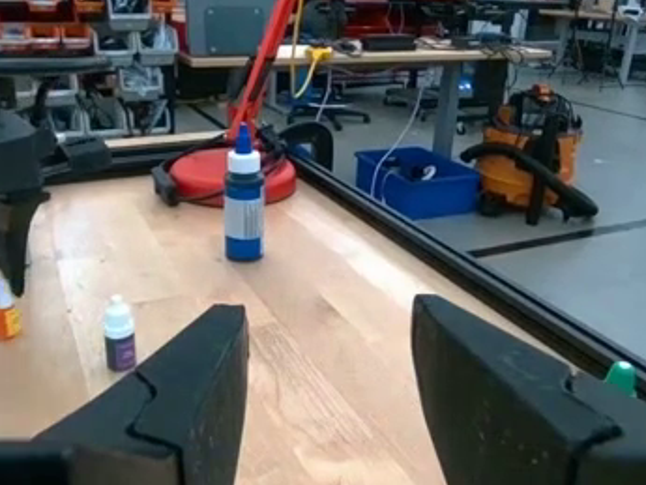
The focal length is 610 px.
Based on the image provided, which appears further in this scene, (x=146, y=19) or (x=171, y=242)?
(x=146, y=19)

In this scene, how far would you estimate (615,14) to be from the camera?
16.012 ft

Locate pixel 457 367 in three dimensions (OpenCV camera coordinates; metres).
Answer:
(0.019, 0.017, 0.087)

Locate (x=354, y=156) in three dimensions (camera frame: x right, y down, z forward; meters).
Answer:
(0.159, -0.448, 3.156)

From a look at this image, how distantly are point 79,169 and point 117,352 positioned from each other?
0.12m

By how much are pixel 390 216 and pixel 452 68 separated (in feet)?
8.22

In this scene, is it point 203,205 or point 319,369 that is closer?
point 319,369

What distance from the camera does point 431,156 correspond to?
307.3 cm

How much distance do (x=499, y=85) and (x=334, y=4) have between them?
3.327ft

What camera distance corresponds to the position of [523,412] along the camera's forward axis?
71mm

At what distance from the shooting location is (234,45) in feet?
7.63

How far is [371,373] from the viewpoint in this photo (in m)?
0.40

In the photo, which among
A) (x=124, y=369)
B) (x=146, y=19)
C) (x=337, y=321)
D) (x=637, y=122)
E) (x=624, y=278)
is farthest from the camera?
(x=637, y=122)

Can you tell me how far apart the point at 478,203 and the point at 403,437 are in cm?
290.0

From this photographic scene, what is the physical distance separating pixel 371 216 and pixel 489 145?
8.182ft

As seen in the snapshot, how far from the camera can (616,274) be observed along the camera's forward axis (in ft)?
8.51

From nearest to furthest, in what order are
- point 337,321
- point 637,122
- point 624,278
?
point 337,321, point 624,278, point 637,122

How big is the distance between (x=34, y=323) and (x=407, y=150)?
280.5cm

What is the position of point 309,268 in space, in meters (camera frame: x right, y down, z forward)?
(-0.012, 0.022, 0.525)

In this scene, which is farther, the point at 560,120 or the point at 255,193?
the point at 560,120

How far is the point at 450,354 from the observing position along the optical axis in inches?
3.54

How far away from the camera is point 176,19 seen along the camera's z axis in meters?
2.27

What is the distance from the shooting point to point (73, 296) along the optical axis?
18.08 inches
